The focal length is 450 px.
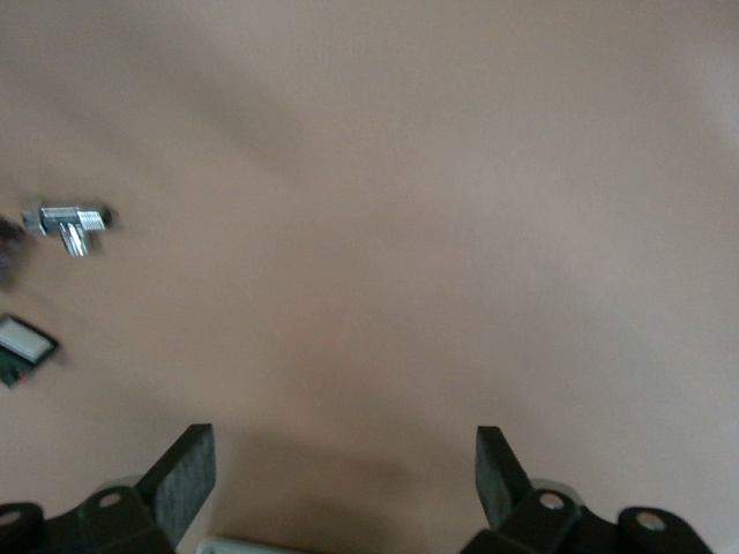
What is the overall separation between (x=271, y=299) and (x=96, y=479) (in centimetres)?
29.0

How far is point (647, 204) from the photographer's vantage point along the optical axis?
0.371 m

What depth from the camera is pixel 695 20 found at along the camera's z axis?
320mm

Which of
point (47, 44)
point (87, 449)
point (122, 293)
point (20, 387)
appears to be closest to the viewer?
point (47, 44)

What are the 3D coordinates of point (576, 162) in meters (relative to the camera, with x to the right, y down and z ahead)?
(0.163, -0.096, 0.356)

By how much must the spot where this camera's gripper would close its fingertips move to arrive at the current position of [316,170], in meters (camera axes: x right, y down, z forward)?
(-0.034, -0.150, 0.189)

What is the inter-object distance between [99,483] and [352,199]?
407 mm

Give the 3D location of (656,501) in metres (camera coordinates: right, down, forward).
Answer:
(0.323, 0.250, 0.505)

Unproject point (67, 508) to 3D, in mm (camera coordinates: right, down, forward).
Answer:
(-332, 246, 483)

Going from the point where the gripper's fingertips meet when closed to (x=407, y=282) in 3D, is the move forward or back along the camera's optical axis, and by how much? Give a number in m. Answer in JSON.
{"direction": "forward", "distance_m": 0.228}

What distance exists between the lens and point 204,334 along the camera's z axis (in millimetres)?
406

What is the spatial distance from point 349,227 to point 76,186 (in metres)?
0.219

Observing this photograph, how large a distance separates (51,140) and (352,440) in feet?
1.219

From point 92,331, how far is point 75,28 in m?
0.245

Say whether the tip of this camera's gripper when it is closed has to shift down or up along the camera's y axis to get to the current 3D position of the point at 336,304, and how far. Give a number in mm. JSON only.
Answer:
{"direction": "up", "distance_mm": 43}

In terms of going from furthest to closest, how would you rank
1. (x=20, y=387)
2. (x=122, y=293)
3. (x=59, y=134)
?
(x=20, y=387)
(x=122, y=293)
(x=59, y=134)

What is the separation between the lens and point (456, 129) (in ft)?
1.131

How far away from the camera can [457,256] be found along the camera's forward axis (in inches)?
15.13

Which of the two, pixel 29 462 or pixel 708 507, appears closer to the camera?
pixel 29 462

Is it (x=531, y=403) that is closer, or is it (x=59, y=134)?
(x=59, y=134)

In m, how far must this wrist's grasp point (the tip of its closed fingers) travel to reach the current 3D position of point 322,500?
0.373

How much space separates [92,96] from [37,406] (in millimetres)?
303

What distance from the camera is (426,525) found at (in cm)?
50.9

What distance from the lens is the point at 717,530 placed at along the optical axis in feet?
1.723

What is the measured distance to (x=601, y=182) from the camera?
0.363 m

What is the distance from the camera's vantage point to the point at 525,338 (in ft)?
1.370

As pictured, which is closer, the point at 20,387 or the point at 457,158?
the point at 457,158
